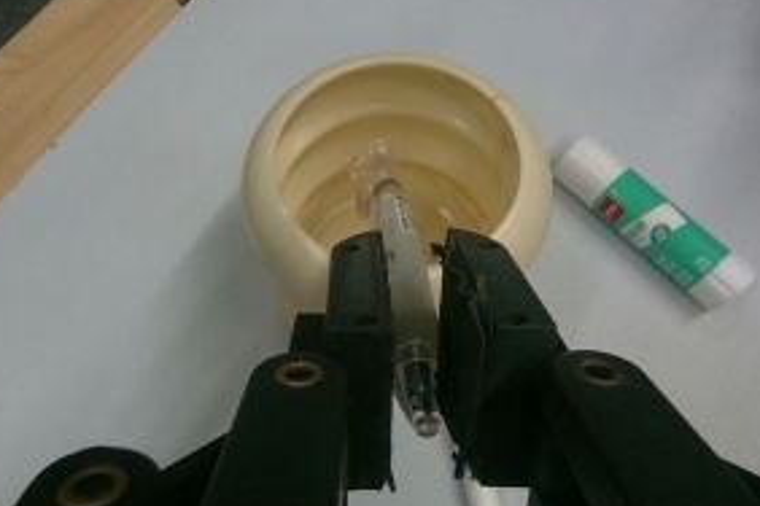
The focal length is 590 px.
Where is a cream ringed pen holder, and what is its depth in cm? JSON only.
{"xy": [408, 100], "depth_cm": 22.1}
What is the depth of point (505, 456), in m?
0.078
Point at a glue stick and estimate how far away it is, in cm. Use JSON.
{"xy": [680, 248], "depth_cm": 25.5}
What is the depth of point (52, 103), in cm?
34.7
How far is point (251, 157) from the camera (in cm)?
19.2
